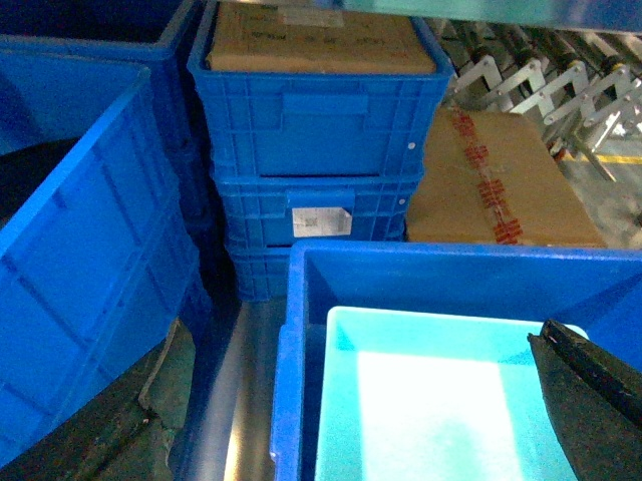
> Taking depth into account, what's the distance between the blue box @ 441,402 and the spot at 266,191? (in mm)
372mm
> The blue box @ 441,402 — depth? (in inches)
20.7in
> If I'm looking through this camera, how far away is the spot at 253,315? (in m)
0.787m
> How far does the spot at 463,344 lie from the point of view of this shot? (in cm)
53.4cm
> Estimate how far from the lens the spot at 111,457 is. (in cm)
6.7cm
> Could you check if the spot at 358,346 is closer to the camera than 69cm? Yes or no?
Yes
